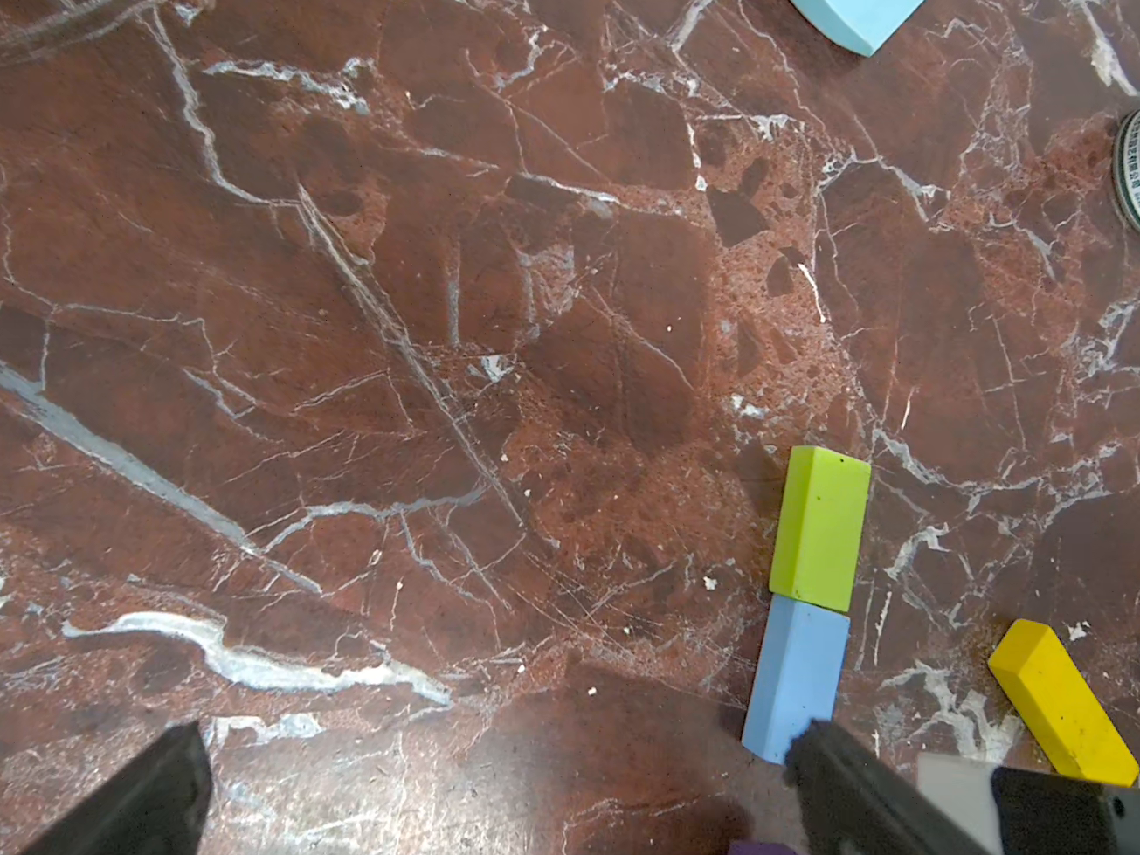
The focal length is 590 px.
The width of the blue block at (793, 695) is 33 mm.
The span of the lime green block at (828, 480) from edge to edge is 34 mm.
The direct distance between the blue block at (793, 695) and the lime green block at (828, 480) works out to 83 mm.
